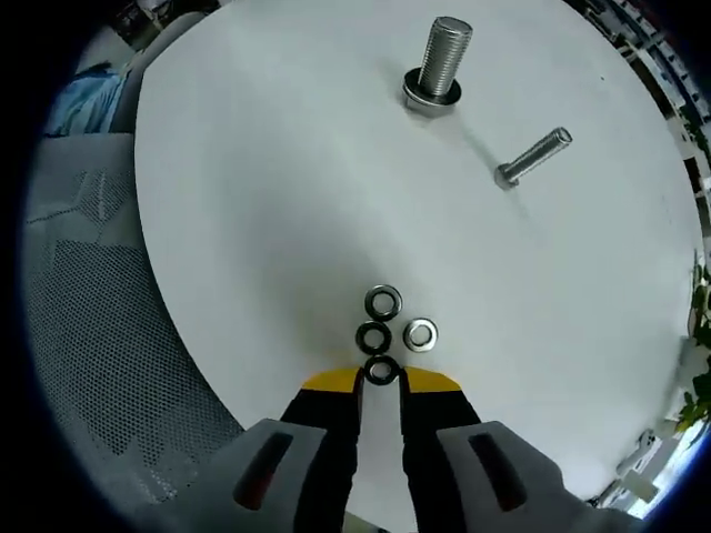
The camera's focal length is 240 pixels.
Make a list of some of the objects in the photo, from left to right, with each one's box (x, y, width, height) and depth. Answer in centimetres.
1. black washer: [403, 68, 59, 39]; 10.8 cm
2. large silver bolt: [495, 128, 78, 61]; 11.7 cm

